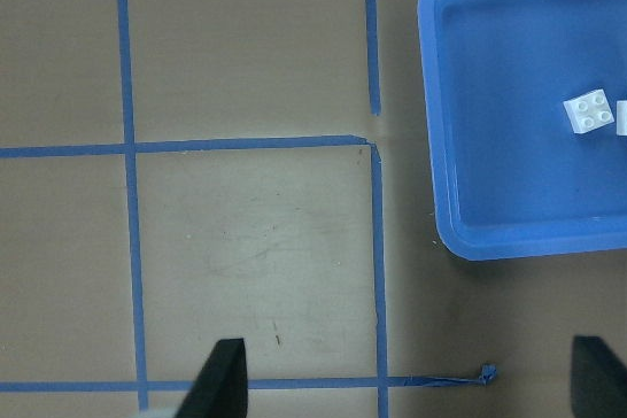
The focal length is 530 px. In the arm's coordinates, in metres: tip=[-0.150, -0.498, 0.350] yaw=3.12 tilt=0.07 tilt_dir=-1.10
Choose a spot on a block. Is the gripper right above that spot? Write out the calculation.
Block: at (588, 111)
Going straight down, the gripper lands at: (395, 193)
Error right in the picture ~ 0.177 m
Error up in the picture ~ 0.076 m
Picture right, in the arm's axes = (cos(yaw), sin(yaw)) = (cos(3.12), sin(3.12)) = (-1.000, 0.022)
Picture up, in the arm's axes = (-sin(yaw), cos(yaw)) = (-0.022, -1.000)
Move = error right * picture right + error up * picture up = 0.177 * (-1.000, 0.022) + 0.076 * (-0.022, -1.000) = (-0.179, -0.072) m
New position = tip + move = (-0.150, -0.498) + (-0.179, -0.072) = (-0.329, -0.570) m
Length of the move = sqrt((-0.179)**2 + (-0.072)**2) = 0.193 m
Lined up (within 0.02 m)? 0.193 >= 0.02, so no
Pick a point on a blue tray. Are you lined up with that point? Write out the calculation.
Blue tray: at (524, 35)
Going straight down, the gripper lands at: (395, 193)
Error right in the picture ~ 0.124 m
Error up in the picture ~ 0.150 m
Picture right, in the arm's axes = (cos(yaw), sin(yaw)) = (cos(3.12), sin(3.12)) = (-1.000, 0.022)
Picture up, in the arm's axes = (-sin(yaw), cos(yaw)) = (-0.022, -1.000)
Move = error right * picture right + error up * picture up = 0.124 * (-1.000, 0.022) + 0.150 * (-0.022, -1.000) = (-0.127, -0.147) m
New position = tip + move = (-0.150, -0.498) + (-0.127, -0.147) = (-0.277, -0.645) m
Length of the move = sqrt((-0.127)**2 + (-0.147)**2) = 0.194 m
Lined up (within 0.02 m)? 0.194 >= 0.02, so no
